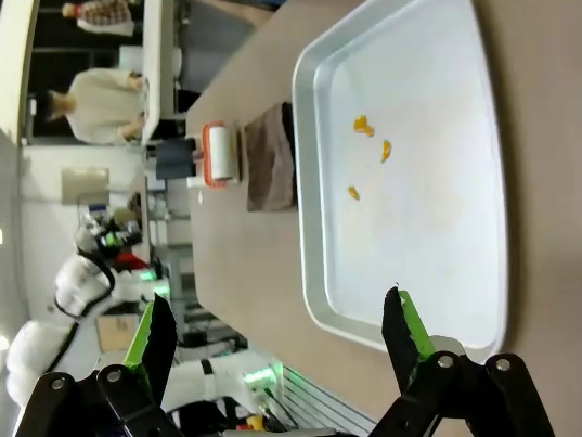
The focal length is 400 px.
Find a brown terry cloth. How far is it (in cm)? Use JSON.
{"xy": [270, 132], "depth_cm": 64.0}
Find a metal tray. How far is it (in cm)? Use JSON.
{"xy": [400, 63], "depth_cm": 37.3}
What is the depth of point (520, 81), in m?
0.248
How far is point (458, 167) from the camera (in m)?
0.312
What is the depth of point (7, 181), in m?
4.611
